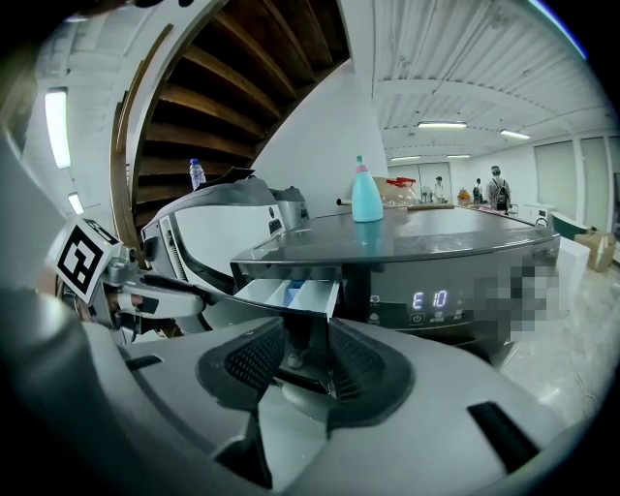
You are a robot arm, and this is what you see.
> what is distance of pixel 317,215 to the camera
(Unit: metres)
Looks like 1.643 metres.
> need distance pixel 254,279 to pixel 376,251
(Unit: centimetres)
Looks like 19.5 centimetres.
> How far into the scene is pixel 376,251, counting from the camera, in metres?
Around 0.162 metres.
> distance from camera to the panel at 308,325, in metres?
About 0.110 metres.
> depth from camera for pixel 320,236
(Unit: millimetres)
Approximately 278 millimetres.
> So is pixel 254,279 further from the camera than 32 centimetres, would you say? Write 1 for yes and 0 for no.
0
